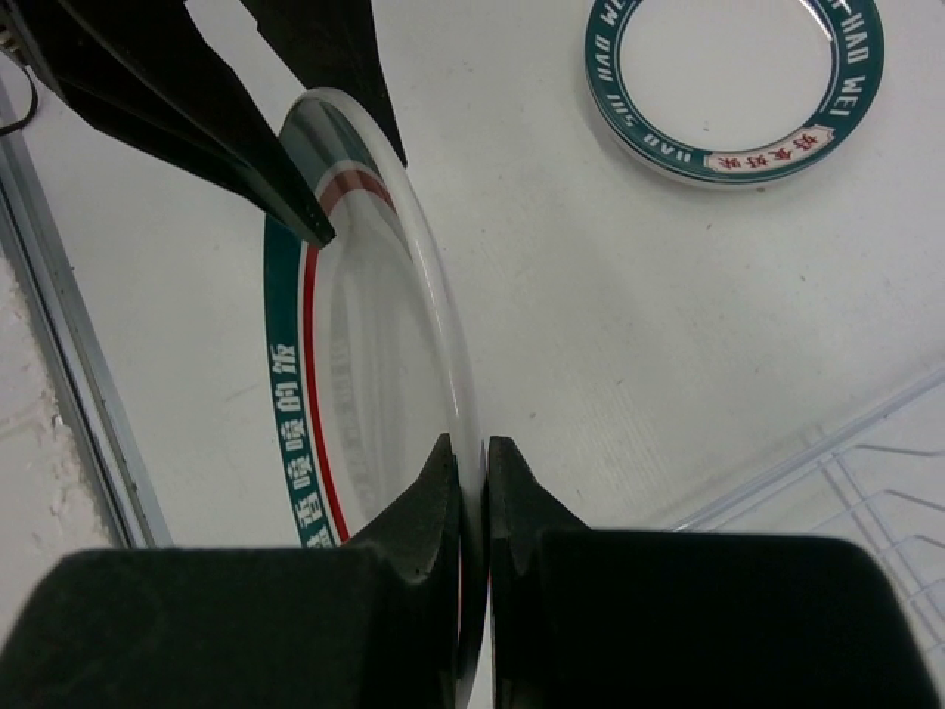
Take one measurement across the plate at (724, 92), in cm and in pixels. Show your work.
Actual size ~ 18.8 cm
Edge pixels: (591, 93), (876, 93)
Apparent size = 876 - 591 = 285 px
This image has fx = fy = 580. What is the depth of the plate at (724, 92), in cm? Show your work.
Distance = focal length * actual size / apparent size = 580 * 18.8 / 285 = 38.3 cm
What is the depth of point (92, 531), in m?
0.402
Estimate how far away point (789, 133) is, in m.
0.414
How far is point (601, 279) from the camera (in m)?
0.409
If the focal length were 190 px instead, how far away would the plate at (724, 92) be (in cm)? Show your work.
Distance = focal length * actual size / apparent size = 190 * 18.8 / 285 = 12.5 cm
